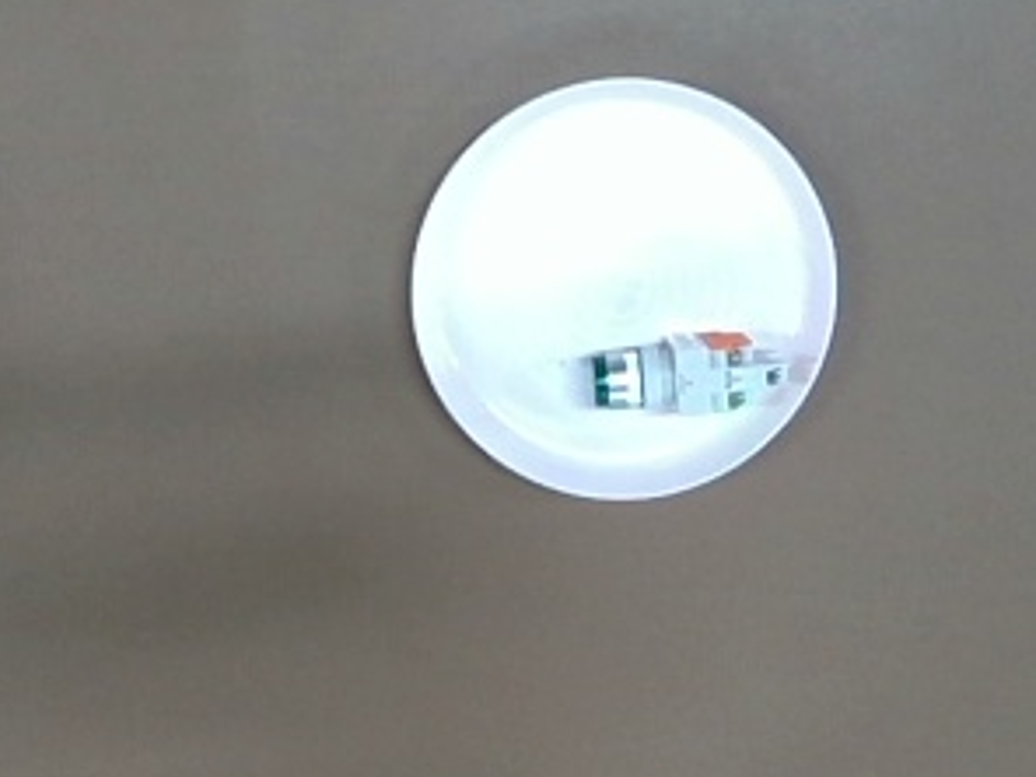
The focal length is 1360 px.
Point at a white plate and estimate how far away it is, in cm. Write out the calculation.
Pixel: (621, 211)
Opposite edges: (414, 290), (834, 290)
Size in pixels = 834 - 414 = 420 px
Actual size ≈ 18.5 cm
Depth = focal length * actual size / size in pixels = 1360 * 18.5 / 420 = 59.9 cm
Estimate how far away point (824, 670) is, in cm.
63.3
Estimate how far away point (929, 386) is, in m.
0.611
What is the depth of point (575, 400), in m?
0.611
